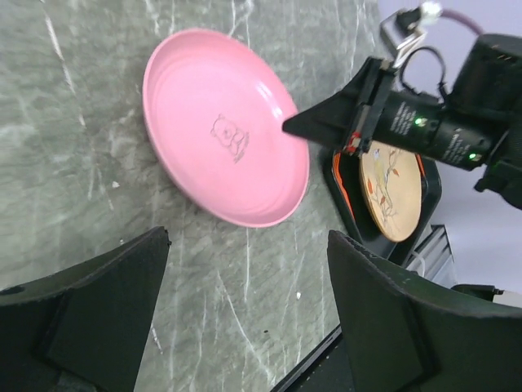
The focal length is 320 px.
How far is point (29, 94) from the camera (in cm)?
23.0
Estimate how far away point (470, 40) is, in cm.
56.9
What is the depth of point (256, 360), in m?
0.336
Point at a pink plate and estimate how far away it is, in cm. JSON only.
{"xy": [216, 104], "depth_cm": 32.3}
